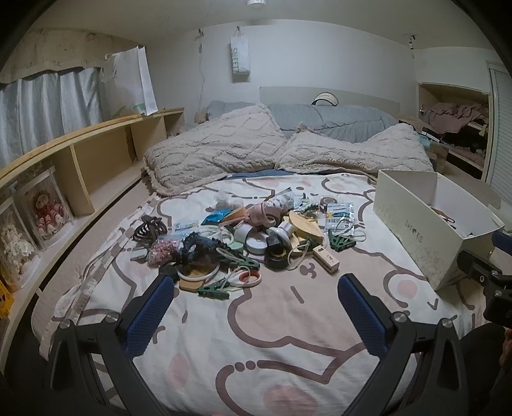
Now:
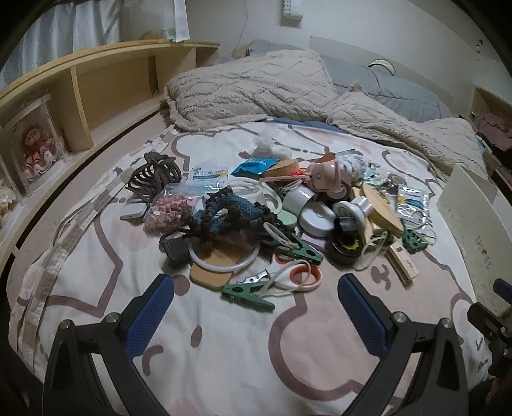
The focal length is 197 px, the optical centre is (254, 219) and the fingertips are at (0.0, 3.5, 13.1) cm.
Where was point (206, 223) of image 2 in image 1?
[184, 253]
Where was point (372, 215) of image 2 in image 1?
[297, 232]
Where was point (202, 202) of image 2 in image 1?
[182, 243]
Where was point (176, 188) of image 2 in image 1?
[165, 237]
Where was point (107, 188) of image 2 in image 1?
[117, 241]
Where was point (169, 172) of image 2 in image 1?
[159, 227]
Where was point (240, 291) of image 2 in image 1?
[208, 289]
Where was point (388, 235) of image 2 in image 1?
[311, 242]
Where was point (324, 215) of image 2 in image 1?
[262, 239]
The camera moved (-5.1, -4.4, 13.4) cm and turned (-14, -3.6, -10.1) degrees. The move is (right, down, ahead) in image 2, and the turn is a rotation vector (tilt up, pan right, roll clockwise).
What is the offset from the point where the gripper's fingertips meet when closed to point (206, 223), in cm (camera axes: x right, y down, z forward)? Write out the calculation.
Match in image 1: (184, 253)
Lens distortion: too large to triangulate
Depth by eye ≈ 19.3 cm
Right of the camera = (x - centre x) * depth / focal length = (206 - 254) * 19.3 / 197 = -4.7 cm
Down from the camera = (y - centre y) * depth / focal length = (223 - 219) * 19.3 / 197 = 0.4 cm
Offset = (right, down, depth) - fingertips = (-4.7, 0.4, 19.3) - (0.0, 3.5, 13.1) = (-4.7, -3.1, 6.2) cm
Between the fingers? no
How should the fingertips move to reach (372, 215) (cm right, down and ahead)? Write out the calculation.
Match in image 1: (297, 232)
Lens distortion: too large to triangulate
Depth by eye ≈ 23.3 cm
Right of the camera ≈ 16.2 cm
Down from the camera ≈ -0.6 cm
Offset = (right, down, depth) - fingertips = (16.2, -0.6, 23.3) - (0.0, 3.5, 13.1) = (16.2, -4.1, 10.2) cm
Between the fingers? no
